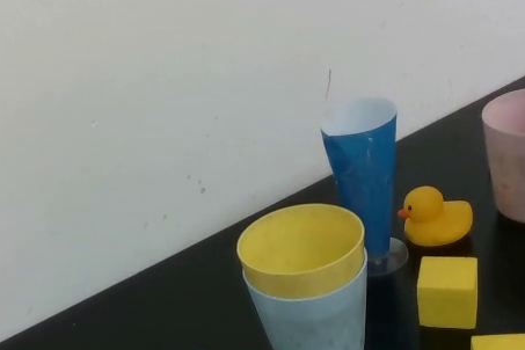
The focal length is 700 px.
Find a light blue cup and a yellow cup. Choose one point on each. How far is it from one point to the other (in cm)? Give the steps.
Light blue cup: at (318, 332), depth ≈ 45.7 cm
Yellow cup: at (301, 250), depth ≈ 48.1 cm
Offset across the image ≈ 5.4 cm
Depth offset = 48.1 − 45.7 = 2.4 cm
Straight-line distance = √(offset across the image² + depth offset²) = √(5.4² + 2.4²) = 5.9 cm
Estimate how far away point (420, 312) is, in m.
0.506
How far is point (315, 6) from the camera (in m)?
0.623
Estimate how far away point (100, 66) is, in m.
0.561
